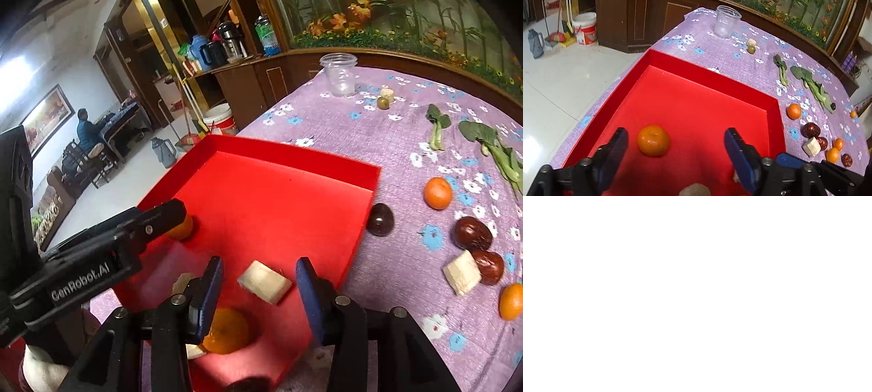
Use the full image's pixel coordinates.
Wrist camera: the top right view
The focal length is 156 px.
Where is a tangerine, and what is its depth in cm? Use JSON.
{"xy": [653, 140], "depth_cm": 14.5}
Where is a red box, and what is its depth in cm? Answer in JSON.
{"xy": [773, 117], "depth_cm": 21.5}
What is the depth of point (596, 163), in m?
0.069
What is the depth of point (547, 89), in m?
1.041
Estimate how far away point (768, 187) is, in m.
0.051
